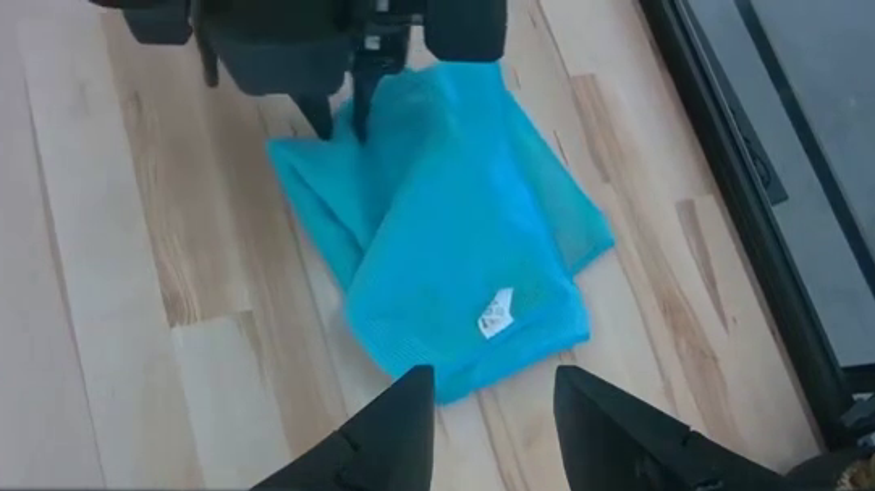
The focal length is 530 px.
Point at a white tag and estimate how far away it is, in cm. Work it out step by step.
Pixel: (495, 315)
Edges: (484, 336), (512, 297)
Size in pixels = √((512 − 484)² + (336 − 297)²) = 48 px
Physical size ≈ 3.0 cm
Depth = focal length × physical size / size in pixels = 530 × 3.0 / 48 = 33.1 cm
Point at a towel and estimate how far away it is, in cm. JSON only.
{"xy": [447, 226], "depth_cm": 32.1}
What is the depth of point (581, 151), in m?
0.386
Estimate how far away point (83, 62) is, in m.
0.305
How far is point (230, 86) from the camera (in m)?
0.326
